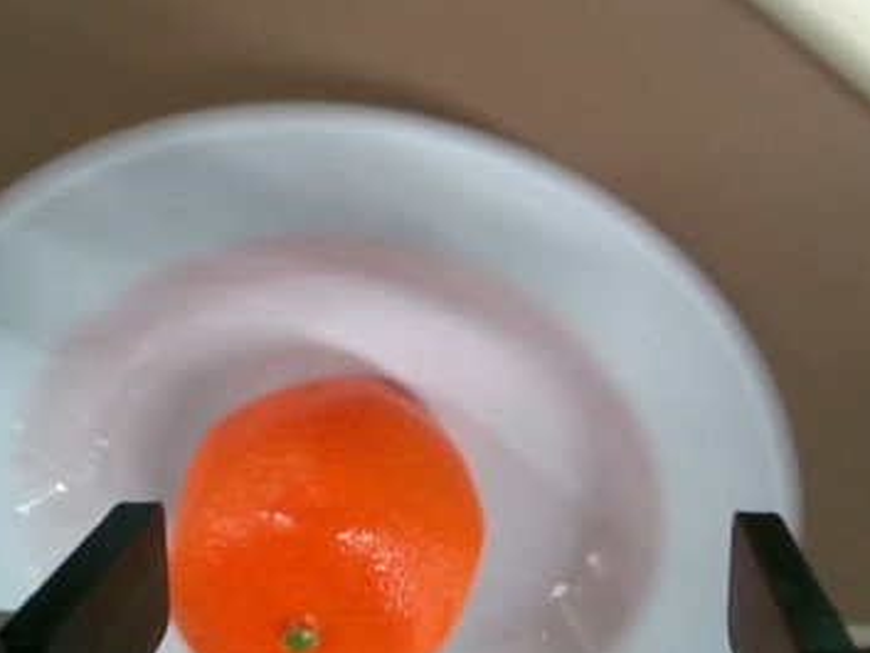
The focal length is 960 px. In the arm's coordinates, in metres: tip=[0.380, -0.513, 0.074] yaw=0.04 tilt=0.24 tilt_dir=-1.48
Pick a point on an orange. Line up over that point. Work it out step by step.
Orange: at (326, 540)
Spot straight below the gripper: (462, 367)
Error right in the picture ≈ -0.027 m
Error up in the picture ≈ -0.014 m
Picture right, in the arm's axes = (cos(yaw), sin(yaw)) = (cos(0.04), sin(0.04)) = (0.999, 0.040)
Picture up, in the arm's axes = (-sin(yaw), cos(yaw)) = (-0.040, 0.999)
Move = error right × picture right + error up × picture up = -0.027 × (0.999, 0.040) + (-0.014) × (-0.040, 0.999) = (-0.026, -0.015) m
Target = tip + move = (0.380, -0.513) + (-0.026, -0.015) = (0.354, -0.528) m
Length of the move = √((-0.026)² + (-0.015)²) = 0.030 m
Lined up already (within 0.02 m)? 0.030 ≥ 0.02, so no
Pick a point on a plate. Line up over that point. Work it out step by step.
Plate: at (674, 341)
Spot straight below the gripper: (462, 367)
Error right in the picture ≈ 0.049 m
Error up in the picture ≈ 0.014 m
Picture right, in the arm's axes = (cos(yaw), sin(yaw)) = (cos(0.04), sin(0.04)) = (0.999, 0.040)
Picture up, in the arm's axes = (-sin(yaw), cos(yaw)) = (-0.040, 0.999)
Move = error right × picture right + error up × picture up = 0.049 × (0.999, 0.040) + 0.014 × (-0.040, 0.999) = (0.048, 0.016) m
Target = tip + move = (0.380, -0.513) + (0.048, 0.016) = (0.428, -0.497) m
Length of the move = √(0.048² + 0.016²) = 0.051 m
Lined up already (within 0.02 m)? 0.051 ≥ 0.02, so no
